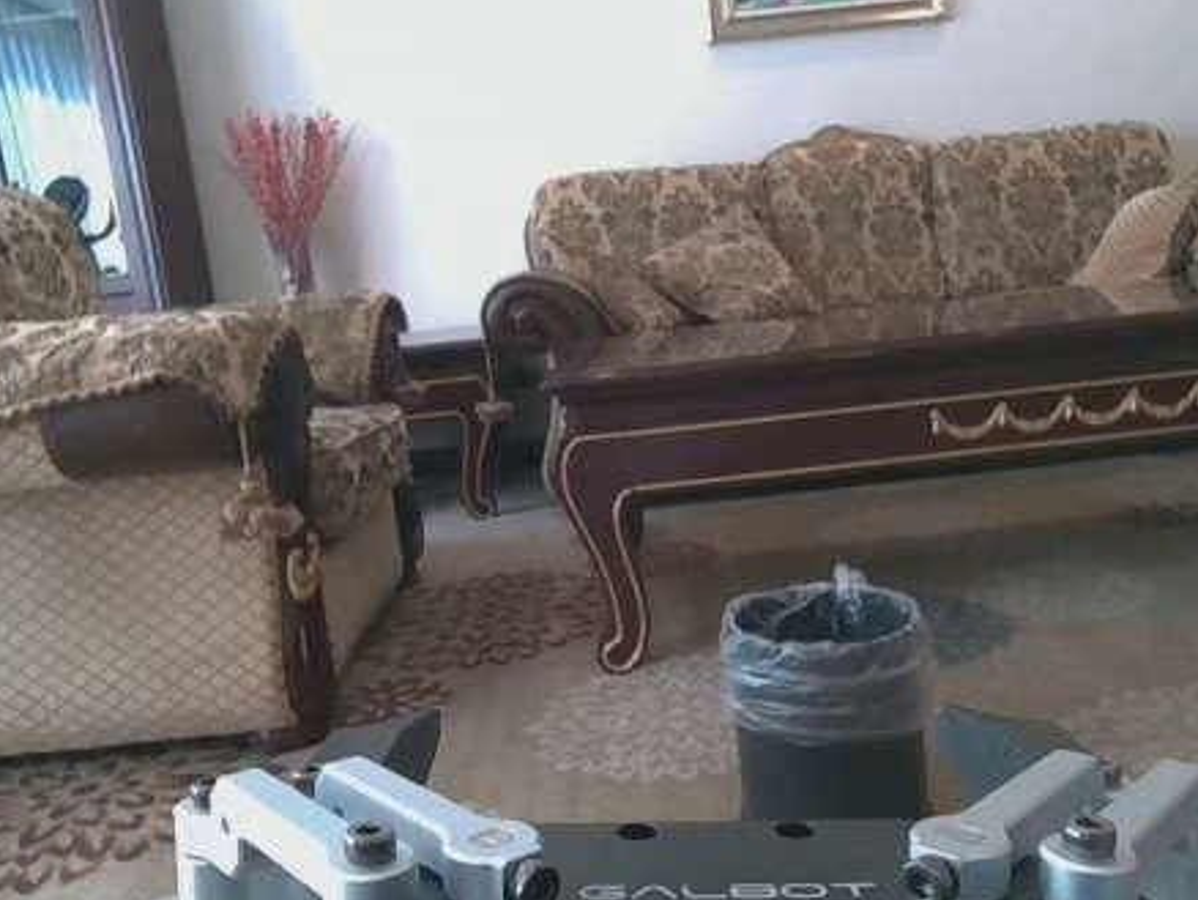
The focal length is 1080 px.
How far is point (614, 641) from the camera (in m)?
1.838
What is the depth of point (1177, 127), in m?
3.672
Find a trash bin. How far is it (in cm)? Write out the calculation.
Pixel: (824, 657)
Endpoints: (726, 693), (925, 693)
Span in the image = 925 - 726 = 199 px
True span ≈ 21.5 cm
Depth = focal length × true span / span in the image = 1080 × 21.5 / 199 = 116.7 cm
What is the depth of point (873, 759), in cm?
120.3
